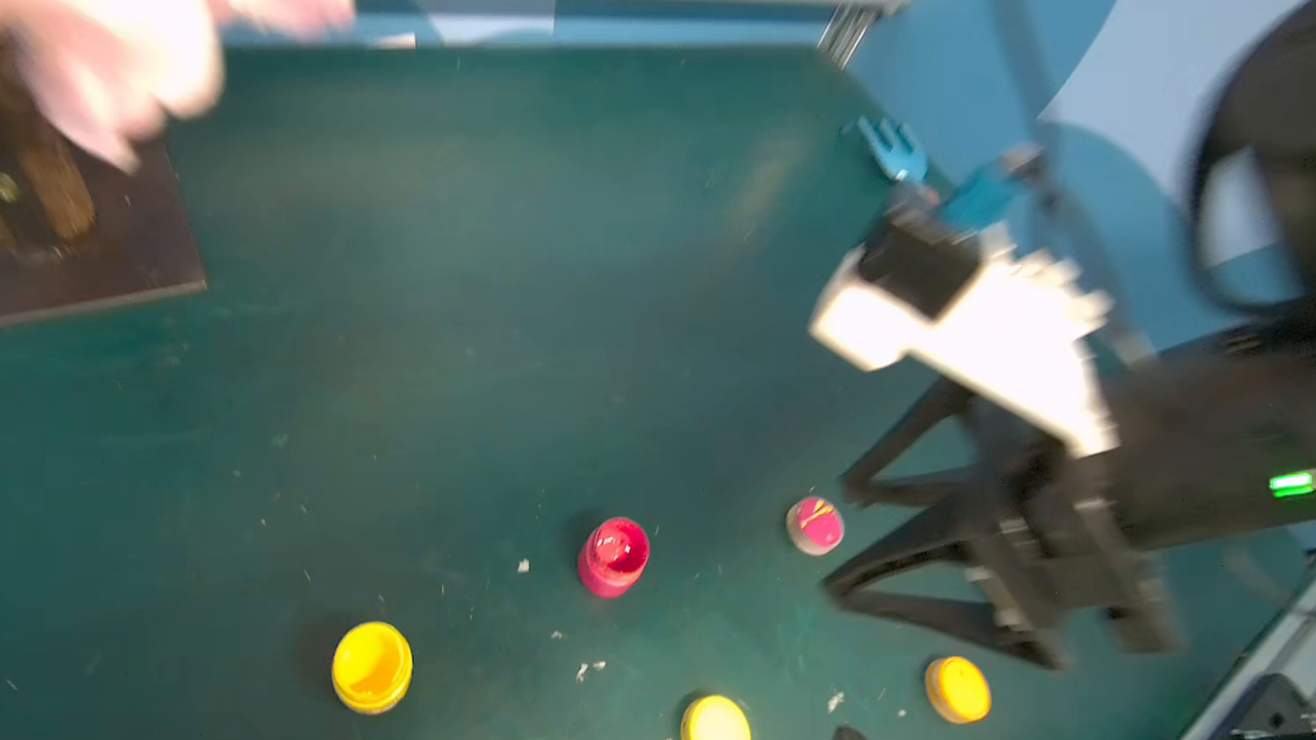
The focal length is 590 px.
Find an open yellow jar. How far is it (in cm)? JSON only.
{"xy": [370, 668], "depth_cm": 25.4}
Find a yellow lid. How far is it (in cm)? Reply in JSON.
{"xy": [714, 733], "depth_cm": 29.0}
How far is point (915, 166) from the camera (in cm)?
61.5
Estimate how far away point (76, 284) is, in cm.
31.6
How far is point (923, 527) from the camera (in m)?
0.210
